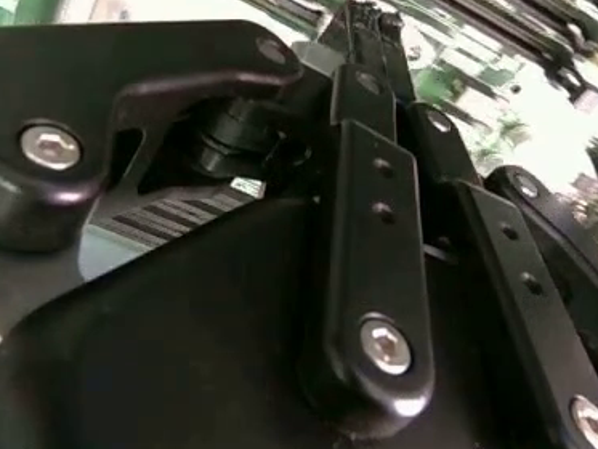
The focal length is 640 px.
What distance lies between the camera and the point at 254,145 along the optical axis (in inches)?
4.54

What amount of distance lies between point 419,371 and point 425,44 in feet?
0.395

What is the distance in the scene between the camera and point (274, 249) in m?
0.084

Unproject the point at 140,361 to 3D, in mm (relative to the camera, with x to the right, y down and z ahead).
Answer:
(-15, 13, 64)

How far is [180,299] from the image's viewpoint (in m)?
0.071

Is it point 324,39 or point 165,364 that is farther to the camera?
point 324,39

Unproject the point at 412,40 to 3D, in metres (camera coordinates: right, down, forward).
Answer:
(0.031, -0.050, 0.168)

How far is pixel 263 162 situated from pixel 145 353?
0.059 m

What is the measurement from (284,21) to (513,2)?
0.193 ft

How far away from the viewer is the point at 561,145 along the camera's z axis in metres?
0.191

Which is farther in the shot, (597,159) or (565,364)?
(597,159)

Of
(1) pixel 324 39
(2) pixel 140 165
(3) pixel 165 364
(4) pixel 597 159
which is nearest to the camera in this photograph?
(3) pixel 165 364

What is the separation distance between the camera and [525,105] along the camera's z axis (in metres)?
0.182

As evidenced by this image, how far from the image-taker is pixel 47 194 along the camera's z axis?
7.1cm

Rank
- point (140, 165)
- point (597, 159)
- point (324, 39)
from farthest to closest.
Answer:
1. point (597, 159)
2. point (324, 39)
3. point (140, 165)

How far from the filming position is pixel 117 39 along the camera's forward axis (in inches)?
3.75

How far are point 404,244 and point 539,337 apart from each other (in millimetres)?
21

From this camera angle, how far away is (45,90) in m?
0.081

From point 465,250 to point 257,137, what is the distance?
4.2 centimetres

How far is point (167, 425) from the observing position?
0.198ft

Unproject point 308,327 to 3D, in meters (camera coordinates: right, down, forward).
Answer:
(0.001, 0.011, 0.073)

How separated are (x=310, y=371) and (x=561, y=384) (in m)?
0.032

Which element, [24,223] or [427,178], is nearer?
[24,223]
